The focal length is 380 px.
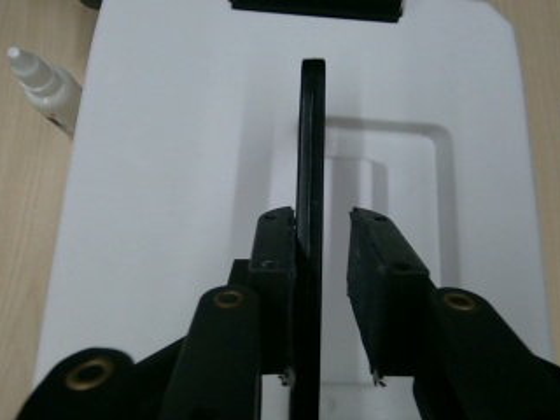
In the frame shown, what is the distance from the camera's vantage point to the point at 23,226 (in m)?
0.27

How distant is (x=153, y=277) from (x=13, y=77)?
263mm

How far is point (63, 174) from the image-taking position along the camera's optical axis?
280mm

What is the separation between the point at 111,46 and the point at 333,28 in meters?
0.09

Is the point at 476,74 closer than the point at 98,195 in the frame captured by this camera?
No

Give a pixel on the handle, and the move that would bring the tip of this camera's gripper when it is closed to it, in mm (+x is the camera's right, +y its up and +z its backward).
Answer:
(312, 175), offset (-1, 15, 14)

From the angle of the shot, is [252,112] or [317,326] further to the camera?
[252,112]

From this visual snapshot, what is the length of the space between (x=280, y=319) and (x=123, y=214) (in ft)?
0.28

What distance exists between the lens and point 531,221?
14.4 centimetres

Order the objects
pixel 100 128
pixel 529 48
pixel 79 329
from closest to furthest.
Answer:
pixel 79 329 → pixel 100 128 → pixel 529 48

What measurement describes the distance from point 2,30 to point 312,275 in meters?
0.35

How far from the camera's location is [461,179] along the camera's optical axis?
0.15 meters

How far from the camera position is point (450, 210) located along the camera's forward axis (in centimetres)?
14.4

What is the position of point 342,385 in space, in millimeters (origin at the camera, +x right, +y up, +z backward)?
(20, -58, -125)

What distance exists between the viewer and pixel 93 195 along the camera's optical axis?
0.14 m

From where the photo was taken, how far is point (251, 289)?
7.2 centimetres

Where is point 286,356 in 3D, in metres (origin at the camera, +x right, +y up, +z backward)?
(0.001, -0.030, -0.077)

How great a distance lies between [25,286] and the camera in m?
0.27
